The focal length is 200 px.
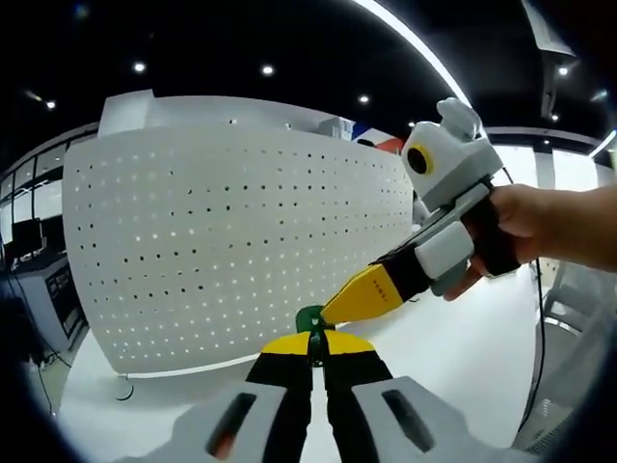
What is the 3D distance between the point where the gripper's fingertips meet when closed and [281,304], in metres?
0.210

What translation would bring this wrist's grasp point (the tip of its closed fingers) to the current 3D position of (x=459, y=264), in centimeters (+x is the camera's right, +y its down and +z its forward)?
(8.3, -3.5, -3.3)

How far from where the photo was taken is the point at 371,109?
124.84 inches

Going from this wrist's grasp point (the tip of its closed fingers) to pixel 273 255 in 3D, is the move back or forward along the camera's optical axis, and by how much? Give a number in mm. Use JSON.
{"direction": "forward", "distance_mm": 174}

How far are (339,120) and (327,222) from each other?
2845 millimetres

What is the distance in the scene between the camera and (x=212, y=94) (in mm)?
2071

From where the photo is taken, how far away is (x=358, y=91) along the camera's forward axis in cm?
266.7

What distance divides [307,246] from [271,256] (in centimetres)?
6.2

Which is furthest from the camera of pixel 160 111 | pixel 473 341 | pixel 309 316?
pixel 160 111

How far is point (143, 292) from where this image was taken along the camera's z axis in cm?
19.6

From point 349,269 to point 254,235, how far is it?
0.664 feet

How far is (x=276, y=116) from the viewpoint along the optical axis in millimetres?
2646

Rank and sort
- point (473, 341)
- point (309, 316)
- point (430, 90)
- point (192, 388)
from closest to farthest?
point (309, 316) → point (192, 388) → point (473, 341) → point (430, 90)

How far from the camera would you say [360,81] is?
95.02 inches

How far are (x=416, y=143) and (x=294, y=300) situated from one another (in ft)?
0.956

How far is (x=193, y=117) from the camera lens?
6.568 feet

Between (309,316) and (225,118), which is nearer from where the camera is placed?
(309,316)

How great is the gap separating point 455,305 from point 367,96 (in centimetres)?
353.4

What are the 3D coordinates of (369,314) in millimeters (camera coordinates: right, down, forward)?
(32, 45, 108)

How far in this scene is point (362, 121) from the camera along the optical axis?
3542 millimetres

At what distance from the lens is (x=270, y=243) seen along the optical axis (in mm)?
293

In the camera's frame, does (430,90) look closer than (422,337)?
No

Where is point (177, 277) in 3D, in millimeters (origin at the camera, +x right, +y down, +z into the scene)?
(-180, 54, 224)

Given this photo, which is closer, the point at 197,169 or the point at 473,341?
the point at 197,169

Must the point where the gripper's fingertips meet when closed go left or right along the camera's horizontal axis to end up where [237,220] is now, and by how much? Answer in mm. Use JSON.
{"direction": "left", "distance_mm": 99}

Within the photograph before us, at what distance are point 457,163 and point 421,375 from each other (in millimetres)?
310

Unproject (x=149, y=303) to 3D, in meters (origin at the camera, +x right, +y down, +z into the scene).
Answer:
(-0.224, 0.092, 0.202)
